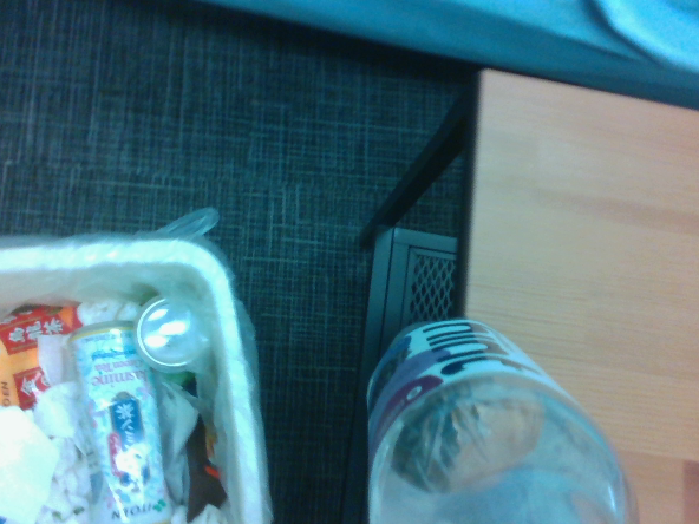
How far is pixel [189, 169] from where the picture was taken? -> 93.0 centimeters
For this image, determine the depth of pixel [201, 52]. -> 96.0 centimeters
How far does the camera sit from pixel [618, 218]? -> 43.4 centimeters
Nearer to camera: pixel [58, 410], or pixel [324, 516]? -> pixel [58, 410]
